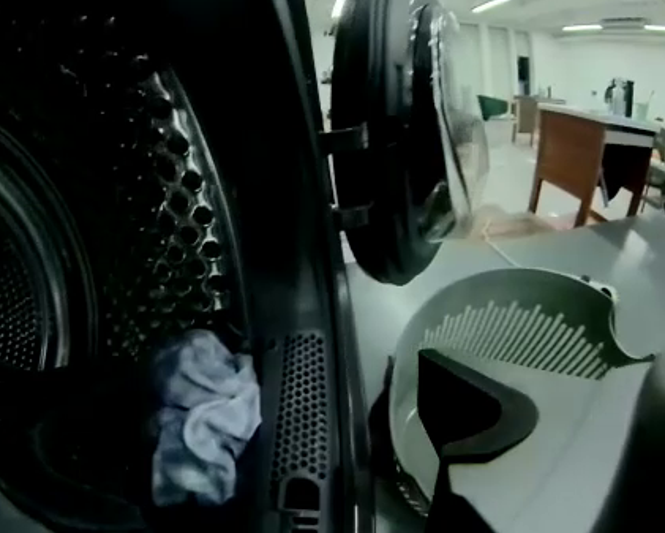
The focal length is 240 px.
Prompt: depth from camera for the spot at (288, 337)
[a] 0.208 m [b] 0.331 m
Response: [a]

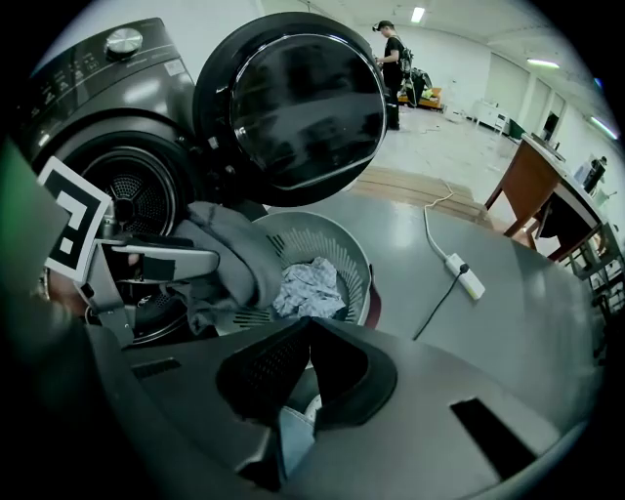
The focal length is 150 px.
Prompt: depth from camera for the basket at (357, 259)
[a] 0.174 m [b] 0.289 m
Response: [b]

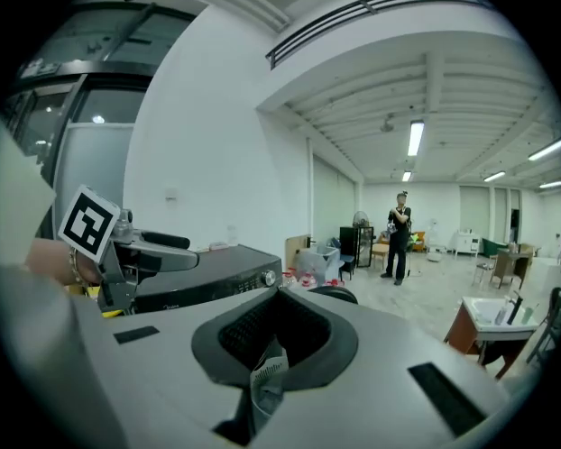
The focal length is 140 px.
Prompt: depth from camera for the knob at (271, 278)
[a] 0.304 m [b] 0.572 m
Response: [b]

